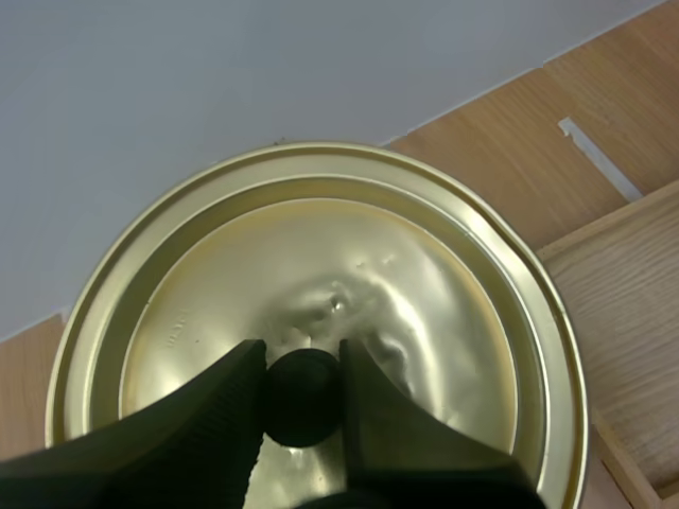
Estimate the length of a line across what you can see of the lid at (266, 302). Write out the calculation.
Real size ≈ 16.0 cm
Endpoints: (90, 280), (574, 341)
Size in the image = sqrt((574 - 90)^2 + (341 - 280)^2) = 488 px
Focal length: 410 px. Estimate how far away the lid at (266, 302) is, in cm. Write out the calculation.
Depth = focal length * real size / size in the image = 410 * 16.0 / 488 = 13.4 cm
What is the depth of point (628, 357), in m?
0.264
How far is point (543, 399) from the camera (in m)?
0.128
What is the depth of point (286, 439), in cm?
11.6
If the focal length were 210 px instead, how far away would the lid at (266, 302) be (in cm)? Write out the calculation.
Depth = focal length * real size / size in the image = 210 * 16.0 / 488 = 6.9 cm
